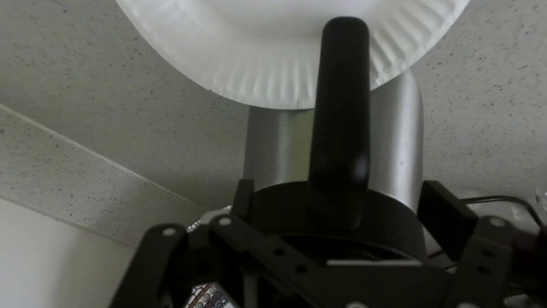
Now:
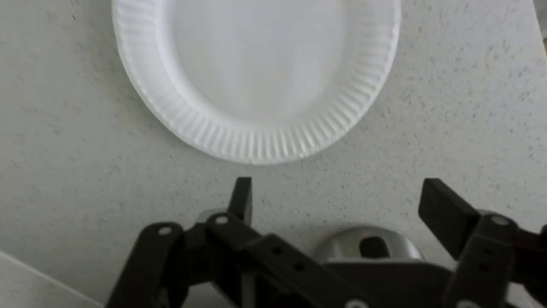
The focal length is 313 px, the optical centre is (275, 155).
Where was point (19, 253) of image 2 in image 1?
[77, 136]
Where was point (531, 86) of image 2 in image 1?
out of view
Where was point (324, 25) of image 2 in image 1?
out of view
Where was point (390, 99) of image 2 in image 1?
out of view
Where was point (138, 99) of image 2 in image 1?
out of view
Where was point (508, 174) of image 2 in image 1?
out of view
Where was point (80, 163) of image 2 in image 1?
[98, 43]
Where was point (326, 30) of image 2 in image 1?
out of view
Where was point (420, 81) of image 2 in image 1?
out of view
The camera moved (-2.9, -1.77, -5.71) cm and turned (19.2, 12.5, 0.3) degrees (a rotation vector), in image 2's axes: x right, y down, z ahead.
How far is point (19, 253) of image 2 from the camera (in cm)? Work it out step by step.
In image 1: (77, 136)
Lens distortion: small
Corrected for the turn = (77, 136) rotated by (-19.2, -12.5, -0.3) degrees = (-48, 252)
Parallax in x = -48 - 19 = -67 px
Pixels from centre = -48 - 275 = -323 px
Depth = (focal length · move right - pixels from centre · move ahead) / parallax = (313 · (-2.9) - (-323) · (-5.71)) / (-67) = (-907.7 - 1844.33) / (-67) = -2752.03 / (-67) = 41.1 cm
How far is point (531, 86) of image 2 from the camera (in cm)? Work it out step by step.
In image 1: out of view, so can't triangulate
Depth ≈ 29.3 cm
